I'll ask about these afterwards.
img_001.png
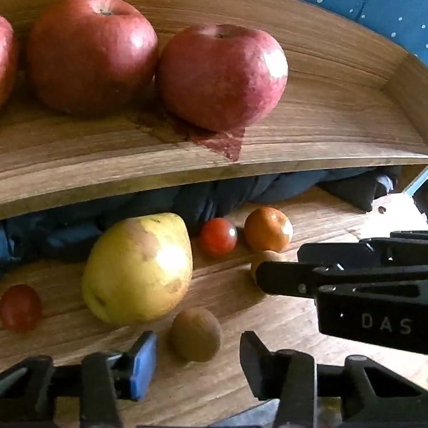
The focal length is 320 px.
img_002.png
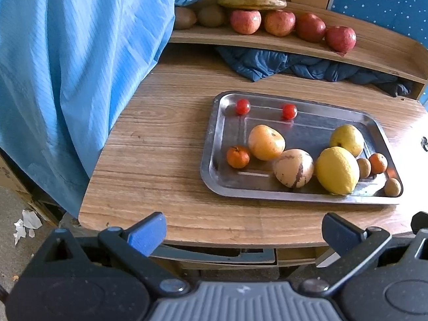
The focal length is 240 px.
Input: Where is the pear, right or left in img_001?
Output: Left
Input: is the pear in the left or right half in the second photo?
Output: Right
